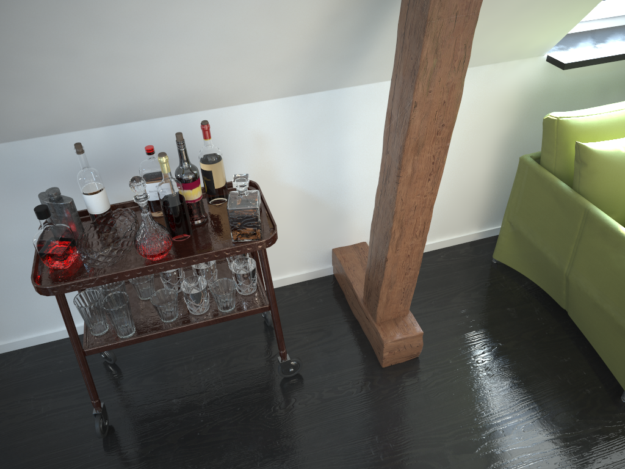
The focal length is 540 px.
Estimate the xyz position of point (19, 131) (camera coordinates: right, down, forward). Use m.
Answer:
(-0.98, -0.34, 1.81)

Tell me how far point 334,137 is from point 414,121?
766 mm

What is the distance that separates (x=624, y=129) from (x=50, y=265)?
2202mm

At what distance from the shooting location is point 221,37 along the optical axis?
1.59 meters

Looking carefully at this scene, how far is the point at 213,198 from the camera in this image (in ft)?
6.29

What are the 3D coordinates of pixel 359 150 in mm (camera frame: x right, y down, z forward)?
(203, -359, 2318)

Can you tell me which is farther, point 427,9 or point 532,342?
point 532,342

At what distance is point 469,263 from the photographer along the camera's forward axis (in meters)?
2.71

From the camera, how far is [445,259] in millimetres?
2739

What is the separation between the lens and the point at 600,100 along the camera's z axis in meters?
2.56

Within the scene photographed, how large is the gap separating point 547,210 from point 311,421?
128 cm

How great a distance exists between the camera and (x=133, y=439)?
78.7 inches

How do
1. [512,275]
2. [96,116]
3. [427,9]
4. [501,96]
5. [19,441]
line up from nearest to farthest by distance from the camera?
[427,9] → [96,116] → [19,441] → [501,96] → [512,275]

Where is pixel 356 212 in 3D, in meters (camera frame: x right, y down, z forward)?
(0.21, -0.10, 2.51)

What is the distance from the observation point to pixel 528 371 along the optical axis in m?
2.17

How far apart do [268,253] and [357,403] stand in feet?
2.61

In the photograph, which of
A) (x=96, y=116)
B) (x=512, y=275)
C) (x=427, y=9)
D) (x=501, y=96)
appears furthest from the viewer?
(x=512, y=275)

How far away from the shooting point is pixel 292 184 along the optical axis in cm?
231

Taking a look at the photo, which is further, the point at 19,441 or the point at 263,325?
the point at 263,325

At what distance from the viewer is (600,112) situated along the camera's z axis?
2194 millimetres

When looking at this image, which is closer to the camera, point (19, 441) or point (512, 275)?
point (19, 441)

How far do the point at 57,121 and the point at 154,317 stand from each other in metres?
0.74

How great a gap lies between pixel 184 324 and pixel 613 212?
1.66 metres
